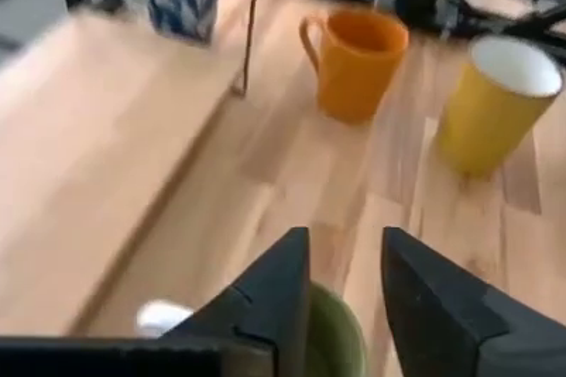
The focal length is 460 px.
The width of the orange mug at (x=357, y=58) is 93 mm.
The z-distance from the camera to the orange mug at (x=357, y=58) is 442 mm.
